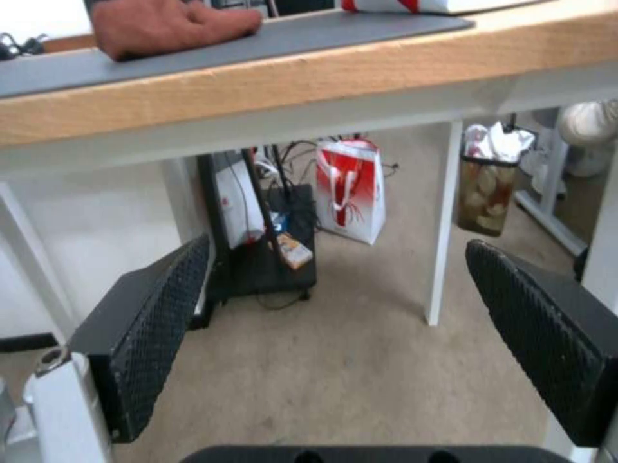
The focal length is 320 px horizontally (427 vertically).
How far is the white table leg seen at (441,219) from where the picture was taken in cm? -> 87.6 cm
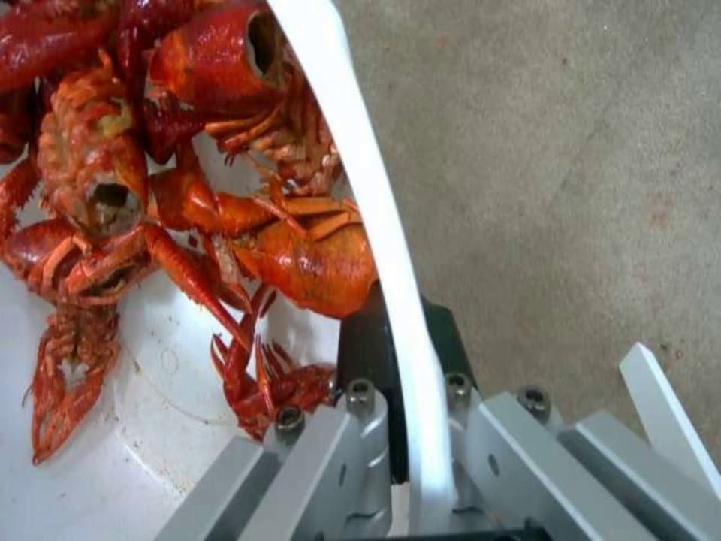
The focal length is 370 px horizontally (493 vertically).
How far is pixel (583,117) from where the picture was taken in cm? -> 60.4 cm
